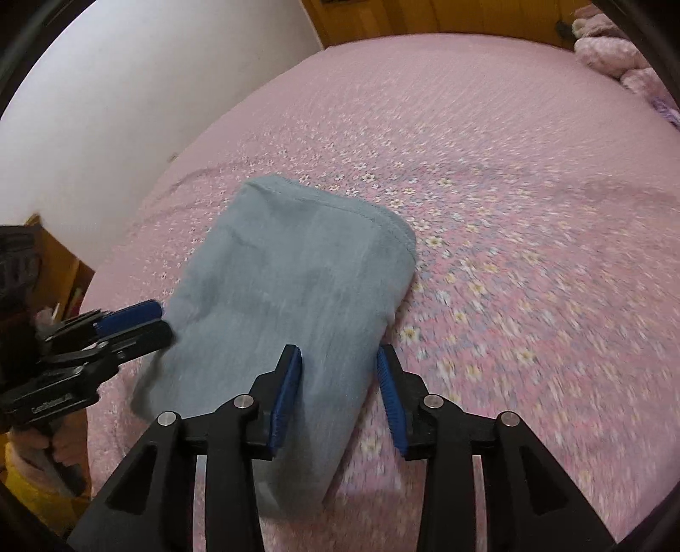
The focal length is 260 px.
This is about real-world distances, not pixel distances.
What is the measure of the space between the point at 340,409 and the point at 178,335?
127 mm

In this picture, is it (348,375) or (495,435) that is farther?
(348,375)

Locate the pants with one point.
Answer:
(289, 289)

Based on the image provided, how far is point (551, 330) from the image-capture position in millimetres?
116

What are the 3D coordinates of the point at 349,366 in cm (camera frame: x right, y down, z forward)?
(0.6, 3.9, 12.1)

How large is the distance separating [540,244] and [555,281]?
30mm

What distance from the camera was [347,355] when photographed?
0.122 m

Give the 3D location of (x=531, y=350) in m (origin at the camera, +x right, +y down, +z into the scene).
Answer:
(0.111, 0.038, 0.117)

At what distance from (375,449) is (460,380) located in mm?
60

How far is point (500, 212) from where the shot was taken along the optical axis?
0.537 ft

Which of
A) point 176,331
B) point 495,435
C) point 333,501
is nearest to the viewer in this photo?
point 495,435

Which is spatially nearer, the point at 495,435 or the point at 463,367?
the point at 495,435

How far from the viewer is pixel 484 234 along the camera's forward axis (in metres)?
0.161

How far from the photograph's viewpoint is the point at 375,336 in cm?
12.8

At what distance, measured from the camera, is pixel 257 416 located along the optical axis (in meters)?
0.075

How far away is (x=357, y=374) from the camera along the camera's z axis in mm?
122

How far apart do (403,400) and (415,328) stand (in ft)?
0.231

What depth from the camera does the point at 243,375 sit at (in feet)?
0.457
